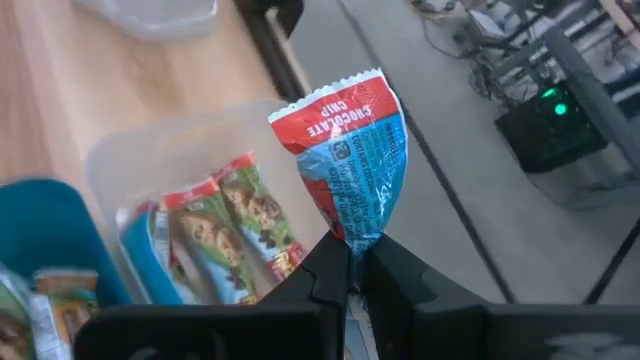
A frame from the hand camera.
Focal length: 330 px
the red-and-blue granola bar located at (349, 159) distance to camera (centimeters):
8
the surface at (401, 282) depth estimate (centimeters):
7
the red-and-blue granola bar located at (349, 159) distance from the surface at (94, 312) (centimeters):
18
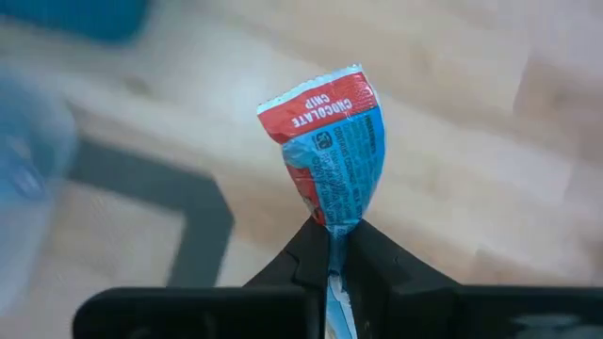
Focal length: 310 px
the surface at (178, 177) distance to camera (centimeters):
17
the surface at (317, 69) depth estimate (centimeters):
18
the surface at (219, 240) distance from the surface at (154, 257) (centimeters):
4
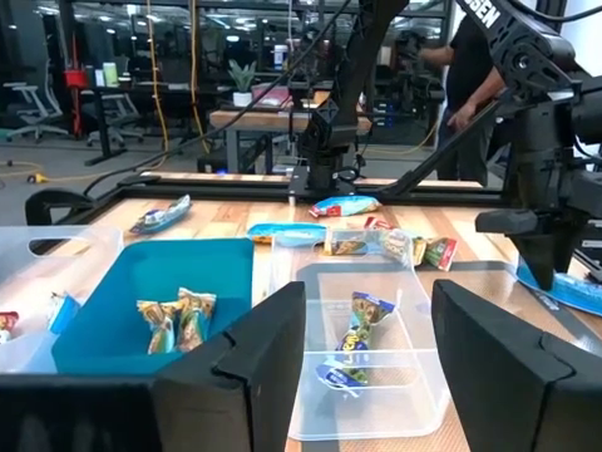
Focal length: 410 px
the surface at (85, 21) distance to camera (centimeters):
362
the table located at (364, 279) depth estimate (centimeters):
49
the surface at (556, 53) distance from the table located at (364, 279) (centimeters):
32
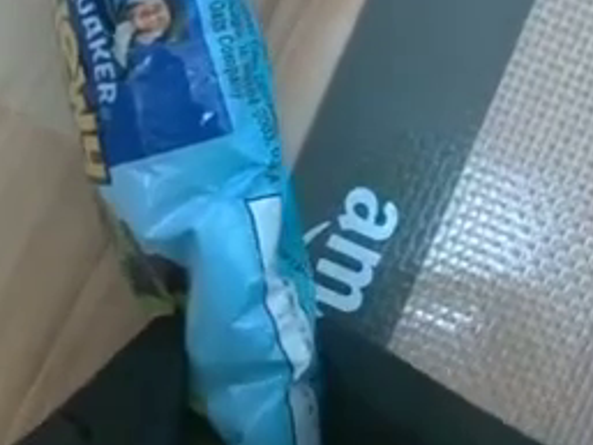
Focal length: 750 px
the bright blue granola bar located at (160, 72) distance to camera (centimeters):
9
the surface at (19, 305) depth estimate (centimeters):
11
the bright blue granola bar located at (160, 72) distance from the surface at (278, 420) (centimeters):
5
